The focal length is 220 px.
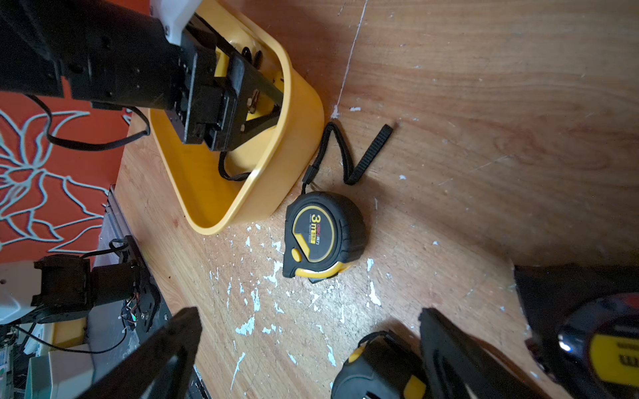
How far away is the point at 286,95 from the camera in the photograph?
15.1cm

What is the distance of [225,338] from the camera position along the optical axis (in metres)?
0.269

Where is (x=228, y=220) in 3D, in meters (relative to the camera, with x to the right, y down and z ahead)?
(-0.066, 0.019, 0.175)

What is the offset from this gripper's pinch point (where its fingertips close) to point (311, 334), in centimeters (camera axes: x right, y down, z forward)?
(-0.2, 6.5, 10.4)

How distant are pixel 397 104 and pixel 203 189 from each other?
8.10 inches

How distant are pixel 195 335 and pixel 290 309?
0.138m

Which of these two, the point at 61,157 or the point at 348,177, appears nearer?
the point at 348,177

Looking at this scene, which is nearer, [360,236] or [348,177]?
[360,236]

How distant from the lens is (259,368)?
232 mm

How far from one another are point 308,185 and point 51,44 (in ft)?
0.579

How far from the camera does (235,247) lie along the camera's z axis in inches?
10.61

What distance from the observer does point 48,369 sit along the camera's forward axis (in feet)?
1.724

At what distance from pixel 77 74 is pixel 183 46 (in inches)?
2.39

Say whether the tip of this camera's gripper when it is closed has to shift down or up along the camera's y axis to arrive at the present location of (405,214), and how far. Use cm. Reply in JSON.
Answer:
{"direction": "up", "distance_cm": 3.7}

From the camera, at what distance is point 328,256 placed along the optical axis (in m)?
0.154

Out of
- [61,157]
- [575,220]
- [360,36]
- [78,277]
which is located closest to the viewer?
[575,220]

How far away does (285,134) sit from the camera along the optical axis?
0.519ft

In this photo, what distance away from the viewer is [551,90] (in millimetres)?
122

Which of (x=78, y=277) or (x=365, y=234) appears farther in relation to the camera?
(x=78, y=277)

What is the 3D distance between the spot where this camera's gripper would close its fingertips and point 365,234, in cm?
8.4

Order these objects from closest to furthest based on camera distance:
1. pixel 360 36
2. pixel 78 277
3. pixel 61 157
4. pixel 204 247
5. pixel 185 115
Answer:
pixel 185 115 < pixel 360 36 < pixel 204 247 < pixel 78 277 < pixel 61 157

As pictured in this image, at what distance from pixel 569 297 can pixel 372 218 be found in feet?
0.344

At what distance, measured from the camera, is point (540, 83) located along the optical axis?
0.125 metres

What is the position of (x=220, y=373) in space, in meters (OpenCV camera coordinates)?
(-0.111, 0.201, 0.268)

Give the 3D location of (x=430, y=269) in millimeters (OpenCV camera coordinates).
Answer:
(79, 47, 149)

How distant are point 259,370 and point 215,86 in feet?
0.828

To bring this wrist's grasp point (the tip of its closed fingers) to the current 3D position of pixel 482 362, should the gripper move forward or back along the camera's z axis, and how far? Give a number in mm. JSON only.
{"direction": "back", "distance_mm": 27}
